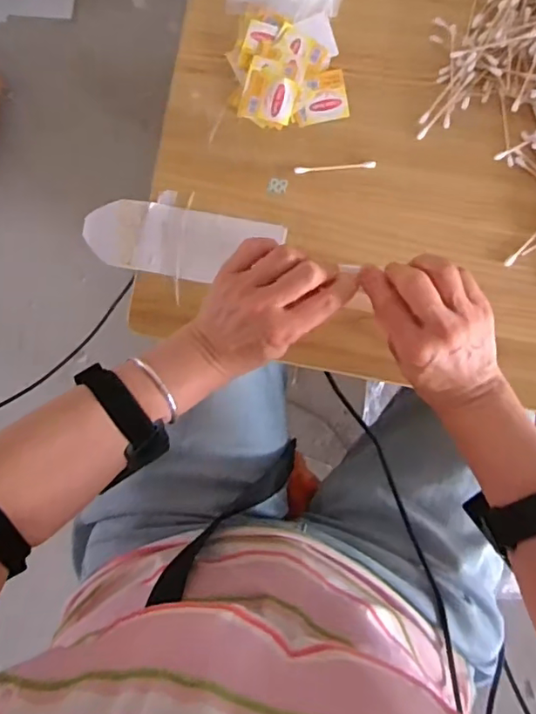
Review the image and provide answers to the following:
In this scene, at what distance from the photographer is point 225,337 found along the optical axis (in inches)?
16.57

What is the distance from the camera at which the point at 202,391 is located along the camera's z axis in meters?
0.432

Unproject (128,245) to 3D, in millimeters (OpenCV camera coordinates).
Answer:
(-138, -111, 530)

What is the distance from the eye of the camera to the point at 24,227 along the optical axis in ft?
5.060

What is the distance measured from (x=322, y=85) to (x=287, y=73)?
0.116ft

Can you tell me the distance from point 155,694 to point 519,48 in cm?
56.6

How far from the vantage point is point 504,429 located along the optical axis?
0.411m

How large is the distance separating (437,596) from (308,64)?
0.499 m

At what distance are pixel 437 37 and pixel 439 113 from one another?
0.075 m

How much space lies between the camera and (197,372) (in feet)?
1.383

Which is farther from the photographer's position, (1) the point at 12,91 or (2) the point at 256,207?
(1) the point at 12,91

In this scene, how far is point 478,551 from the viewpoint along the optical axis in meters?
0.510

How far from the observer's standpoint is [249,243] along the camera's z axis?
41.0 centimetres

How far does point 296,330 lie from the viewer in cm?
40.1

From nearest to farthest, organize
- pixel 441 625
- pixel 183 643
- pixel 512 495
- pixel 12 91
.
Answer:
pixel 183 643 < pixel 512 495 < pixel 441 625 < pixel 12 91

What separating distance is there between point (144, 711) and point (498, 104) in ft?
1.761

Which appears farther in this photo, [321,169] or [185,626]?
[321,169]

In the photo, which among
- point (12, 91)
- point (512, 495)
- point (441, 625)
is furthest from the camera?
point (12, 91)

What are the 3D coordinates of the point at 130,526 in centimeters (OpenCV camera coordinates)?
(-12.5, 15.1, 50.3)

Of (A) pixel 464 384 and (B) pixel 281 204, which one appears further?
(B) pixel 281 204

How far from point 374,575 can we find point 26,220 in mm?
1444

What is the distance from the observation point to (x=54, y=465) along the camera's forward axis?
35.7 cm

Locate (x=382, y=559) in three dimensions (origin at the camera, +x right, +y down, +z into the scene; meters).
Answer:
(0.101, 0.178, 0.503)
